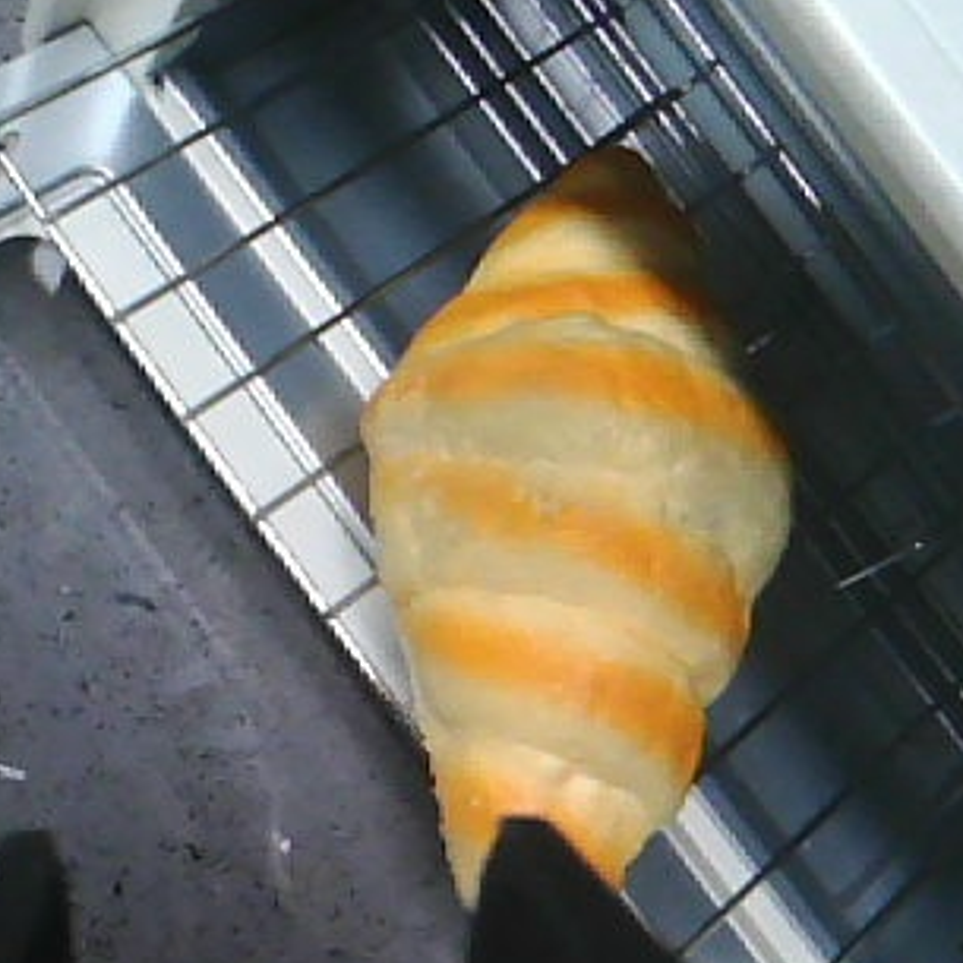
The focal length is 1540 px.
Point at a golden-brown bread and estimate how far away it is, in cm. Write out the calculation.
Location: (576, 472)
Endpoints: (513, 222), (657, 827)
Span in pixels = sqrt((657 - 513)^2 + (827 - 222)^2) = 622 px
Actual span: about 11.8 cm
Distance from the camera = focal length * actual span / span in pixels = 1540 * 11.8 / 622 = 29.2 cm
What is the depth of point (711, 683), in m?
0.280
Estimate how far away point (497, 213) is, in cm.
38.3
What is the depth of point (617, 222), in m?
0.296
